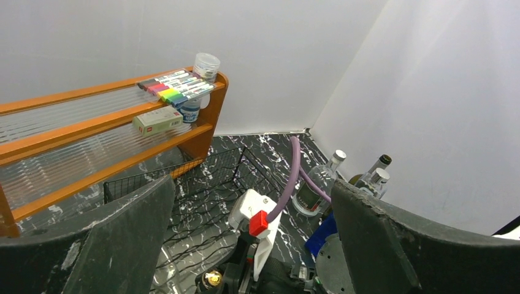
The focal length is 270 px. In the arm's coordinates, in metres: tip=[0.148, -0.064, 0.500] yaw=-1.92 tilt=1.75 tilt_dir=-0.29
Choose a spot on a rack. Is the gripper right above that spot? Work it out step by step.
Rack: at (51, 138)
Where the gripper would land: below the picture
Gap right in the picture ≈ -0.232 m
Gap up in the picture ≈ 0.192 m
Picture right, in the arm's axes = (cos(yaw), sin(yaw)) = (cos(-1.92), sin(-1.92)) = (-0.342, -0.940)
Picture up, in the arm's axes = (-sin(yaw), cos(yaw)) = (0.940, -0.342)
Move = gap right × picture right + gap up × picture up = -0.232 × (-0.342, -0.940) + 0.192 × (0.940, -0.342) = (0.260, 0.152) m
New position = tip + move = (0.148, -0.064) + (0.260, 0.152) = (0.408, 0.088) m
Length of the move = √(0.260² + 0.152²) = 0.301 m
Lined up (within 0.02 m)? 0.301 ≥ 0.02, so no
